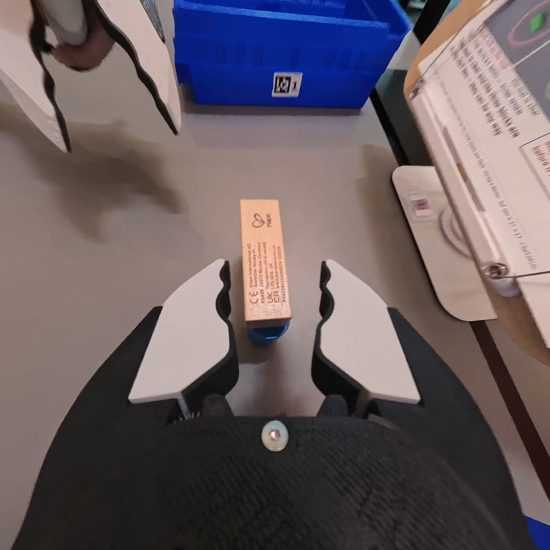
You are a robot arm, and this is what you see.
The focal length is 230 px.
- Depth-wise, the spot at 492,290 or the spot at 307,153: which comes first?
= spot at 492,290
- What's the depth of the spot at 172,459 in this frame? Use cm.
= 4.6
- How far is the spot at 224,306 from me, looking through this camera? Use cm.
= 10.3
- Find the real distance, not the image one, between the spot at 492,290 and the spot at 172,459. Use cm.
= 22.4
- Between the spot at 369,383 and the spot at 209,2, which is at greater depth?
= spot at 209,2
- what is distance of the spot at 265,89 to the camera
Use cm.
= 32.7
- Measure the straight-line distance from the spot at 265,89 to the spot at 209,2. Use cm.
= 19.9
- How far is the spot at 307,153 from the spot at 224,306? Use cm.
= 29.9
